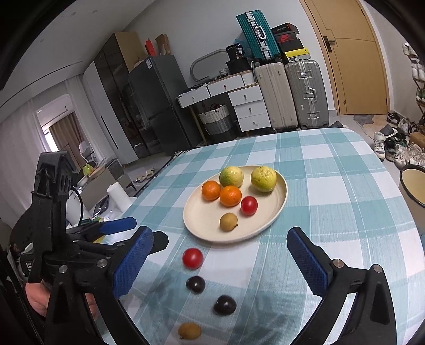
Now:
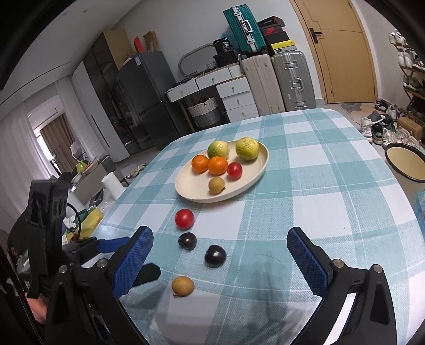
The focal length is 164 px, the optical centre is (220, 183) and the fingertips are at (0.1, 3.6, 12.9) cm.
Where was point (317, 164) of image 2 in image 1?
[337, 202]
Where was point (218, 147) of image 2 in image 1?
[231, 175]
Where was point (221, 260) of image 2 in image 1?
[231, 310]
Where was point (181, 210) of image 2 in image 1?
[189, 248]
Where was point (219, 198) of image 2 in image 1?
[230, 240]
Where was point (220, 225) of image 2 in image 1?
[231, 270]
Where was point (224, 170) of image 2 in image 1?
[238, 202]
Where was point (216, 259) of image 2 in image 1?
[226, 309]
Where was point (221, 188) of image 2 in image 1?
[233, 225]
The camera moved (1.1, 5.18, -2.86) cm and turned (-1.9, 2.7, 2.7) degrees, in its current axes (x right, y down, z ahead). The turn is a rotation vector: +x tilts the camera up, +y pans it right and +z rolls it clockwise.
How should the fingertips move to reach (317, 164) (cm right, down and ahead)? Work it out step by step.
Same point in image 1: (337, 202)
Lens distortion: too large to triangulate
Depth by eye: about 26.8 cm
Right of the camera: about 18.3 cm
Down from the camera: about -3.7 cm
Offset = (right, down, depth) - fingertips = (18.3, -3.7, 26.8) - (0.1, 3.6, 12.9) = (18.2, -7.3, 13.9) cm
If I closed now, would that point be between the fingertips? no
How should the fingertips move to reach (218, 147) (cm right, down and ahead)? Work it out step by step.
Same point in image 1: (231, 175)
Lens distortion: small
Without the rotation = (231, 175) rotated by (1.9, -2.7, -2.7) degrees = (223, 169)
Shift in y = 169 - 147 = 22 px
Pixels from centre = 169 - 183 = -14 px
Depth = (focal length * move down - pixels from centre * move ahead) / shift = (164 * 5.18 - (-14) * (-2.86)) / 22 = (849.52 - 40.04) / 22 = 809.48 / 22 = 36.8 cm
Right of the camera = (x - centre x) * depth / focal length = (218 - 220) * 36.8 / 164 = -0.4 cm
Down from the camera = (y - centre y) * depth / focal length = (147 - 183) * 36.8 / 164 = -8.1 cm
Offset = (right, down, depth) - fingertips = (-0.4, -8.1, 36.8) - (0.1, 3.6, 12.9) = (-0.5, -11.7, 23.9) cm
If I closed now, would that point be between the fingertips? no
